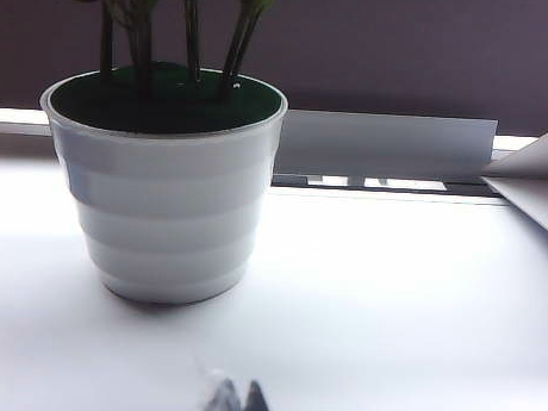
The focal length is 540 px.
Checking: how far is the plant pot located at (164, 197) from my camera right now?
Options: 326mm | 156mm
Answer: 326mm
Estimate depth: pixel (400, 139).
Options: 139mm | 1327mm | 294mm | 625mm
Answer: 625mm
Please tell me the depth of pixel (498, 282) as seen from the camera.
Options: 424mm | 236mm | 73mm | 131mm
Answer: 424mm
